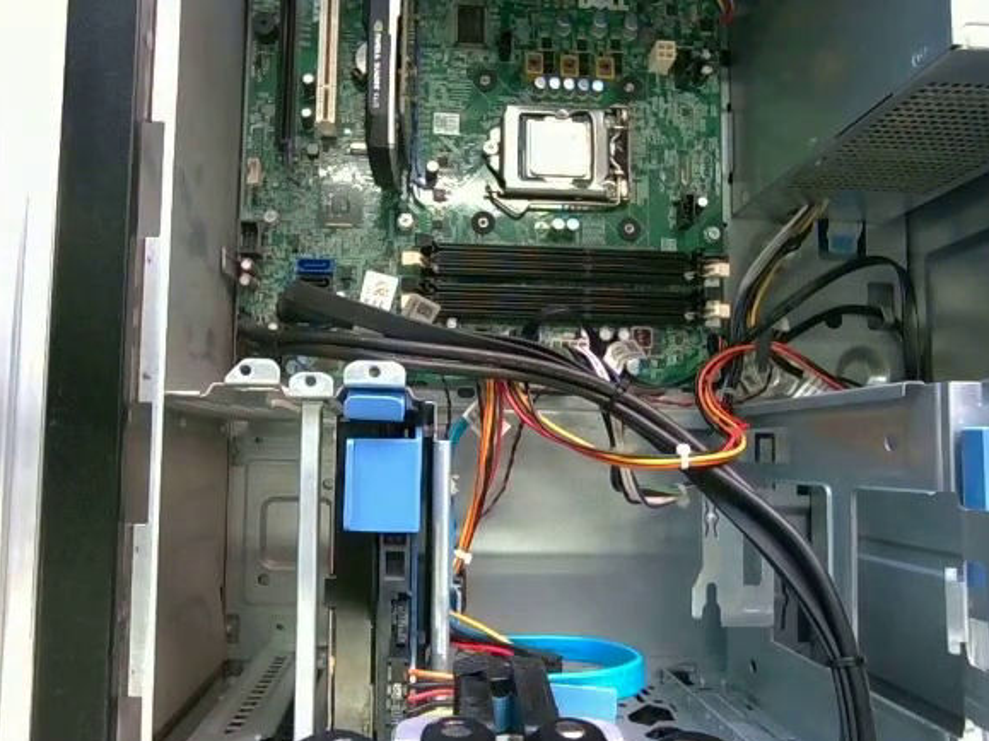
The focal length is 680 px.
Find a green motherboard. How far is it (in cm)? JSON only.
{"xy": [320, 222], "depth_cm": 33.3}
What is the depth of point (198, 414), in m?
0.274
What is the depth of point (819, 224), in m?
0.358
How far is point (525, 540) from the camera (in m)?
0.346
